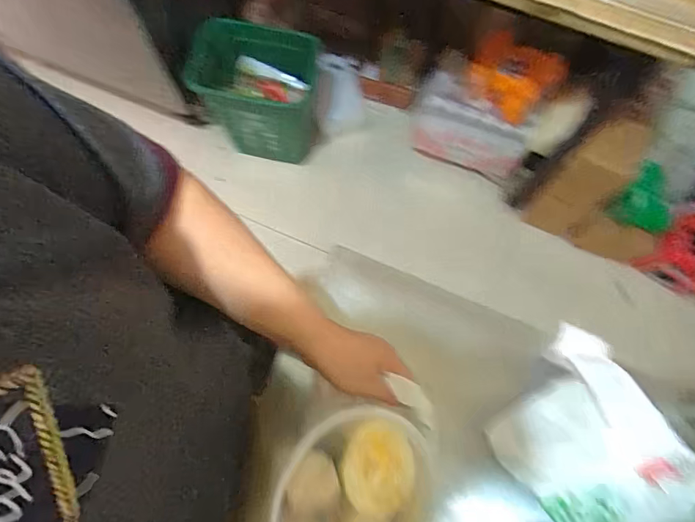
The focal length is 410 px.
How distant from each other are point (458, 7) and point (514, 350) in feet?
3.246

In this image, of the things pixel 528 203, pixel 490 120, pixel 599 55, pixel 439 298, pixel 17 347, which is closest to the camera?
pixel 17 347

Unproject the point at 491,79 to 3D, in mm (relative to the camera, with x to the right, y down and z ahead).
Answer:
(389, -490, 1122)

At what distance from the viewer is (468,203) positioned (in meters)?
1.438

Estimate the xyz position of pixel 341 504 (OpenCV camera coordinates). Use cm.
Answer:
(-0.5, 21.0, 35.8)

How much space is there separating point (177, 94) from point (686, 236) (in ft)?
5.081

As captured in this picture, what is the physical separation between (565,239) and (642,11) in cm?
75.0

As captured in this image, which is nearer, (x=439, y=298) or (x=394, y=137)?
(x=439, y=298)

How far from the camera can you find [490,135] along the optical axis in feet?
3.927

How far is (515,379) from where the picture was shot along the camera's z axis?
521mm

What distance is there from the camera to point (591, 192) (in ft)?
3.988

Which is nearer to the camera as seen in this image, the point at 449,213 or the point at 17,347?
the point at 17,347

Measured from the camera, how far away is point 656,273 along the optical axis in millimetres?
1203

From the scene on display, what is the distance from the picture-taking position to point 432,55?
1.276m

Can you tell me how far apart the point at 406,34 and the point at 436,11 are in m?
0.127

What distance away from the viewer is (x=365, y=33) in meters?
1.329

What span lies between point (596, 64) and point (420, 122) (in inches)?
19.12

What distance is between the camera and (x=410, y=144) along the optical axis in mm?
1395

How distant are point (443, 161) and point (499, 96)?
0.301 meters

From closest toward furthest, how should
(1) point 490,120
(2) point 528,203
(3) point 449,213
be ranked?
(1) point 490,120, (2) point 528,203, (3) point 449,213

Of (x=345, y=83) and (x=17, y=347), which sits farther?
(x=345, y=83)

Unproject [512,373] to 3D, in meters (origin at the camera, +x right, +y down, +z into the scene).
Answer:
(0.208, 0.142, 0.524)

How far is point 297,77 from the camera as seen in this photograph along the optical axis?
1255mm
